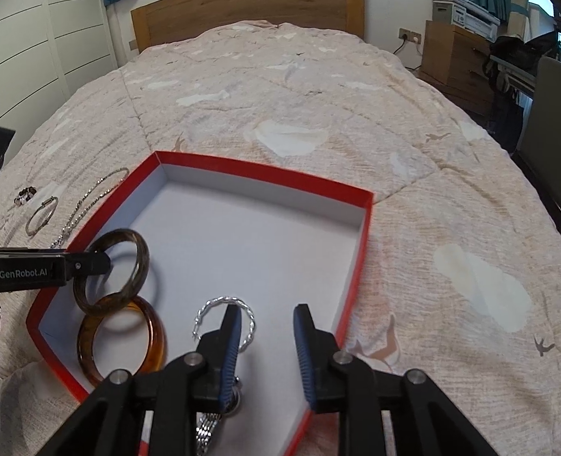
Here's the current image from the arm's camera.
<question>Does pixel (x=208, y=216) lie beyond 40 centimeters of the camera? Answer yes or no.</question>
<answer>no</answer>
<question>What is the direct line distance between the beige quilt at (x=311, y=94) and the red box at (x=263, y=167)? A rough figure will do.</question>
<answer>about 33 centimeters</answer>
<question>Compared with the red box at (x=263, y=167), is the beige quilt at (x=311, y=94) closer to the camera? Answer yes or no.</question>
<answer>no</answer>
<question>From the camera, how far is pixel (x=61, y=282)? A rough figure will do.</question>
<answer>about 12 centimeters</answer>
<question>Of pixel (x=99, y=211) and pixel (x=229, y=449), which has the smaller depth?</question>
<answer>pixel (x=229, y=449)</answer>
